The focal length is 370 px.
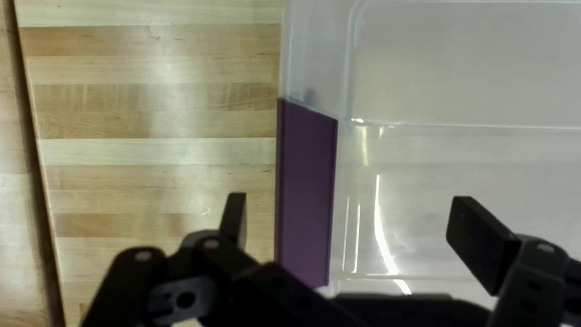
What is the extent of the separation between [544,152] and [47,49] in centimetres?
48.3

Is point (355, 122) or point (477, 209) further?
point (355, 122)

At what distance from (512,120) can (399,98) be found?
6.2cm

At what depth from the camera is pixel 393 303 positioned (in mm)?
93

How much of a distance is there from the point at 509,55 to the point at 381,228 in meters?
0.227

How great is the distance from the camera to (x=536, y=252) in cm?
11.5

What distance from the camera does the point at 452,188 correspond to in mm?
375

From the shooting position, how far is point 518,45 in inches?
7.67

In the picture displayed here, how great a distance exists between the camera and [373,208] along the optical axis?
0.381m

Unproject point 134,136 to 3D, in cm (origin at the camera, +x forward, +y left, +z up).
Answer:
(36.2, 15.4, 2.7)

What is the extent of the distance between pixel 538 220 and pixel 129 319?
413 millimetres

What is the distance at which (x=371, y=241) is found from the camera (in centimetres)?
38.9

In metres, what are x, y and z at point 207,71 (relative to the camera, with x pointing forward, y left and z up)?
(0.348, 0.079, 0.086)

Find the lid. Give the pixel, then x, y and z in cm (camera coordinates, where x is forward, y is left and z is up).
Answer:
[463, 62], at (19.7, -9.0, 5.3)

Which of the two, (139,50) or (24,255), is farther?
(24,255)

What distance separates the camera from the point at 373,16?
0.191 meters

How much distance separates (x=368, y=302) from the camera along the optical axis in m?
0.094
